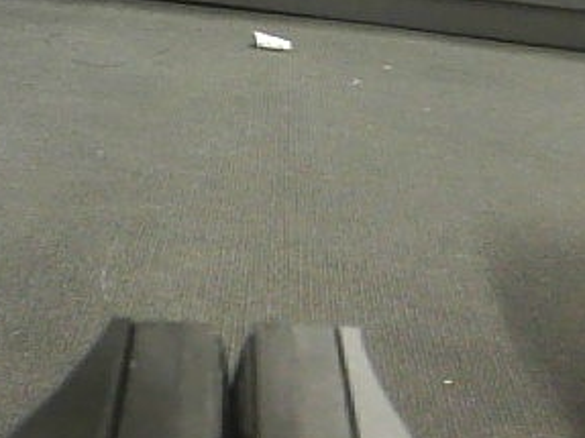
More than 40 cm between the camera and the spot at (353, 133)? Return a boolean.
true
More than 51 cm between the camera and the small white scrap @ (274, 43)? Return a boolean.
true
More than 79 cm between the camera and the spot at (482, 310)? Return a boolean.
false
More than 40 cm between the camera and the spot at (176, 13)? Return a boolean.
true
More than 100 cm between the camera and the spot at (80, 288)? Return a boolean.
false
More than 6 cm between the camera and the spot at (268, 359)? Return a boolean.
true
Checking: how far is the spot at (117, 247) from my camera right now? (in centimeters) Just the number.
48.5
